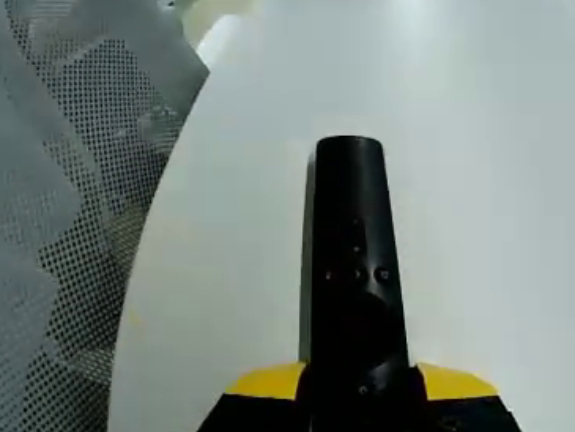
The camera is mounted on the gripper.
[INFO] distance from camera to the black remote at pixel (355, 295): 12 cm
[INFO] camera proximity the spot at pixel (396, 182) vs the spot at pixel (410, 330): The spot at pixel (410, 330)
[INFO] the black remote at pixel (355, 295) to the spot at pixel (410, 330) dist: 3 cm
[INFO] the white table at pixel (569, 216) depth estimate: 14 cm
[INFO] the spot at pixel (377, 219) depth from viewpoint: 14 cm
[INFO] the spot at pixel (136, 325) depth value: 15 cm
[INFO] the spot at pixel (279, 276) depth: 15 cm
